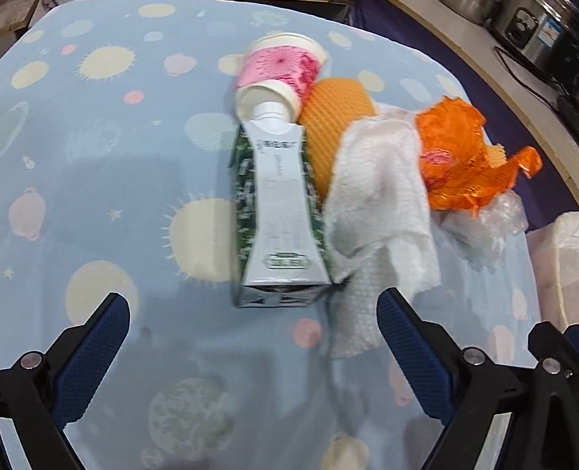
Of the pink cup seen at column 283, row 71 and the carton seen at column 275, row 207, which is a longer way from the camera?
The pink cup lies farther out.
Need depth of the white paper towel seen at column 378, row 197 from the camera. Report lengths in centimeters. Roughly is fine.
Approximately 17 cm.
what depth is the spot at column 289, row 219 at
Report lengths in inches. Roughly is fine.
Somewhere near 7 in.
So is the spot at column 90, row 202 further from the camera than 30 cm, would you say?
No.
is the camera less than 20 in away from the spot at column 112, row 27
Yes.
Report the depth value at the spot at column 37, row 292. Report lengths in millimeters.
Looks like 153 mm.
